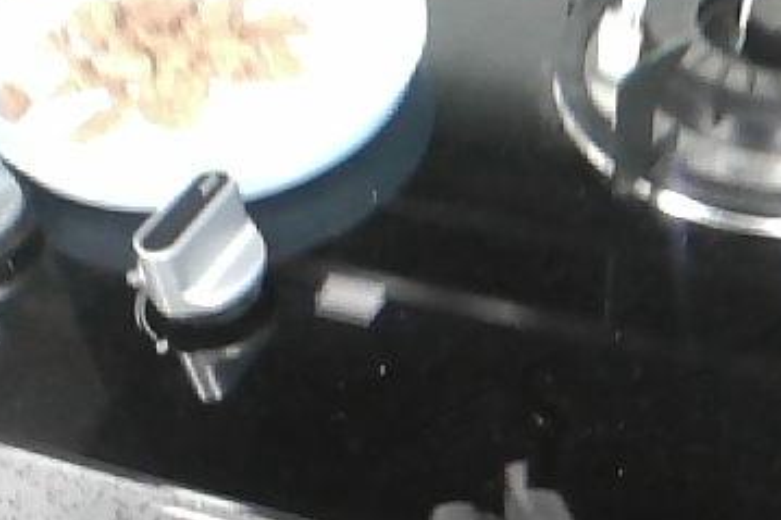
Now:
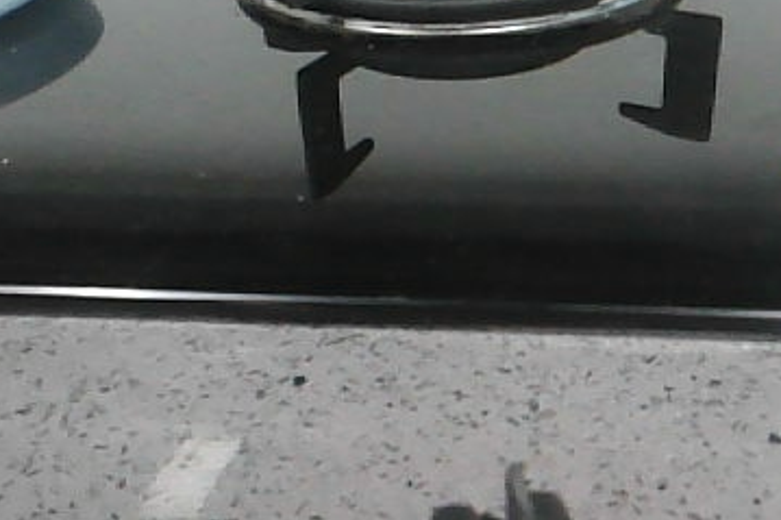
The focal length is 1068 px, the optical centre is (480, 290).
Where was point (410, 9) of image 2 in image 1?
[725, 205]
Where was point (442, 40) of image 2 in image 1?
[750, 235]
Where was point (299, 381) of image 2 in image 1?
out of view
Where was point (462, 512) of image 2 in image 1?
on the gripper
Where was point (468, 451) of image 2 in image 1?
out of view
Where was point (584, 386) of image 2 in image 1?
out of view
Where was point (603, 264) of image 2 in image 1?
out of view
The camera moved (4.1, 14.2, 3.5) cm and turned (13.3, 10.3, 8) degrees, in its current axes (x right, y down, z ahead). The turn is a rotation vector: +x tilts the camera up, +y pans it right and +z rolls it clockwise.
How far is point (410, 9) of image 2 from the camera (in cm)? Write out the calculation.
Match in image 1: (725, 205)
Lens distortion: small
Corrected for the turn = (725, 205) rotated by (-13.3, -10.3, -8) degrees = (533, 434)
Shift in y = 434 − 9 = 425 px
Pixels from centre = 434 − 290 = 144 px
Depth = (focal length × move down − pixels from centre × move ahead) ÷ shift = (1068 × 14.2 − 144 × 3.5) ÷ 425 = (15165.6 − 504) ÷ 425 = 14661.6 ÷ 425 = 34.5 cm
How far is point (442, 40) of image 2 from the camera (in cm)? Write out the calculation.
Match in image 1: (750, 235)
Lens distortion: small
Corrected for the turn = (750, 235) rotated by (-13.3, -10.3, -8) degrees = (562, 460)
Shift in y = 460 − 40 = 420 px
Pixels from centre = 460 − 290 = 170 px
Depth = (focal length × move down − pixels from centre × move ahead) ÷ shift = (1068 × 14.2 − 170 × 3.5) ÷ 420 = (15165.6 − 595) ÷ 420 = 14570.6 ÷ 420 = 34.7 cm
